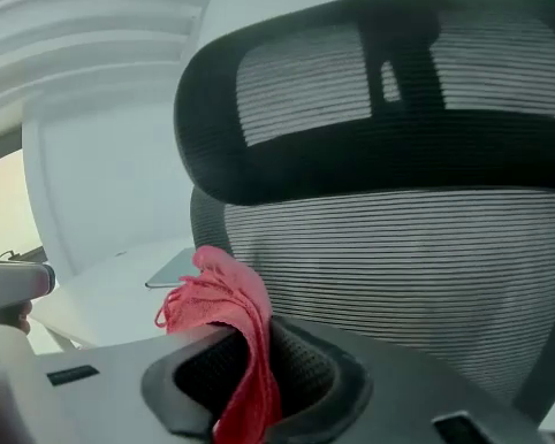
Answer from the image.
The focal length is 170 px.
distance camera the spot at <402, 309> around 12.6 cm
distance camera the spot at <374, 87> around 9.5 cm
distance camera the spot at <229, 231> around 21.2 cm
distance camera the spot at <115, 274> around 44.4 cm
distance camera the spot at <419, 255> around 11.9 cm
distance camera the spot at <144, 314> around 24.8 cm
